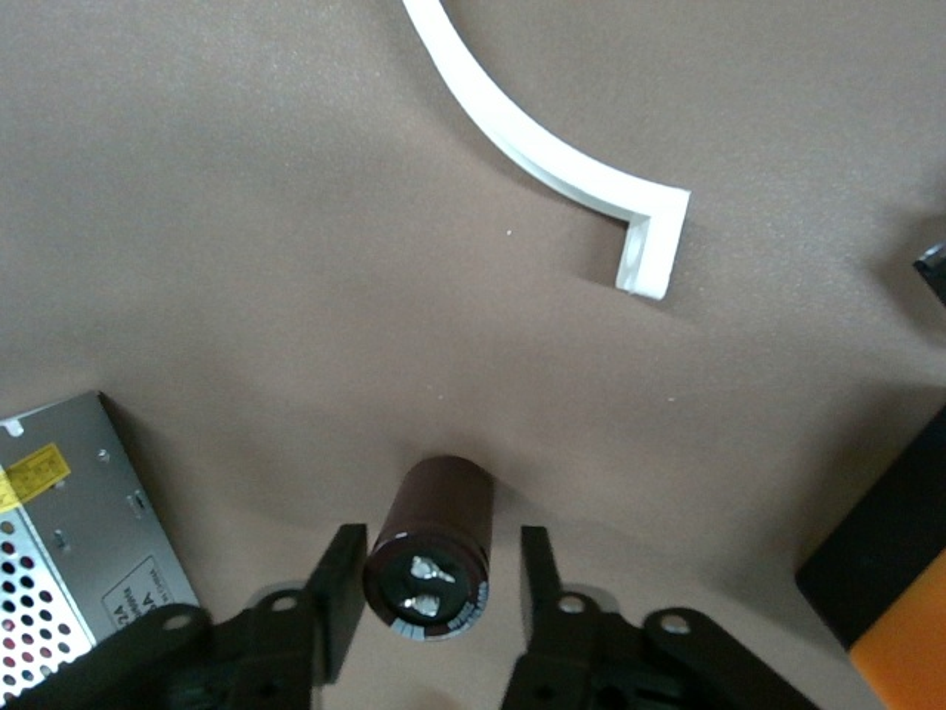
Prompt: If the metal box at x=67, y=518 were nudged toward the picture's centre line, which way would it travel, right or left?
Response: Right

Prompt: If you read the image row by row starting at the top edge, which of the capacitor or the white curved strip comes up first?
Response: The white curved strip

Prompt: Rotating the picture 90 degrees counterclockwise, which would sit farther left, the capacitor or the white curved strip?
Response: The white curved strip

